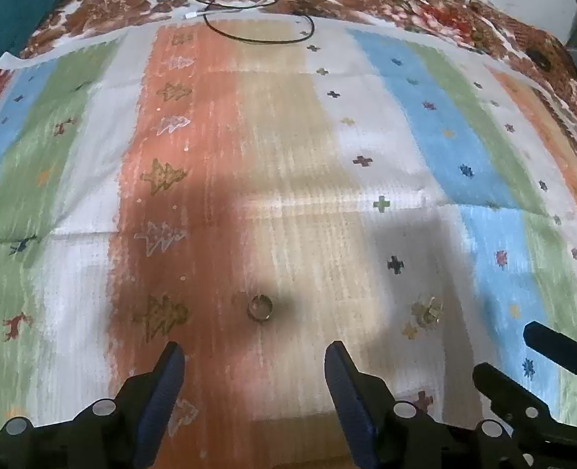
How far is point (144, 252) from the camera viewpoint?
0.734ft

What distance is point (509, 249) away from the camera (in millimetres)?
278

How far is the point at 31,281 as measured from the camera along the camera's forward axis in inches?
7.71

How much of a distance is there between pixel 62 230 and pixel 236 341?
0.179 m

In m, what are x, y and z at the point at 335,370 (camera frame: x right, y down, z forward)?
(0.018, 0.048, 0.104)

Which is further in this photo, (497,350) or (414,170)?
(414,170)

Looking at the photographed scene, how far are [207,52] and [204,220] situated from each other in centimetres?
27.3

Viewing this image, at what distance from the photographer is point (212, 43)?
38.5cm

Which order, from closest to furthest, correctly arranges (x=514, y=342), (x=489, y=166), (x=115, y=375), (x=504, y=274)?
(x=115, y=375), (x=514, y=342), (x=504, y=274), (x=489, y=166)

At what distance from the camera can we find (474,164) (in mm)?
333

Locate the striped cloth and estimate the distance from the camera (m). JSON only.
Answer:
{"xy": [44, 221], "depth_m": 0.225}

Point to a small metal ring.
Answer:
(260, 307)

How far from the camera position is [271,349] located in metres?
0.205

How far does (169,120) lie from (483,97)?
50.3cm

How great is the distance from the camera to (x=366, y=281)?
24.1cm

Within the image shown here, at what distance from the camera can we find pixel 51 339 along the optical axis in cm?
17.8

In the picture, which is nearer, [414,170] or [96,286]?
[96,286]

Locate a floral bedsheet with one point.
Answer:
(402, 1)

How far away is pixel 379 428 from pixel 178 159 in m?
0.268

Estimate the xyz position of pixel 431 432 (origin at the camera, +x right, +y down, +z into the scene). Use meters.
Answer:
(0.039, 0.049, 0.064)
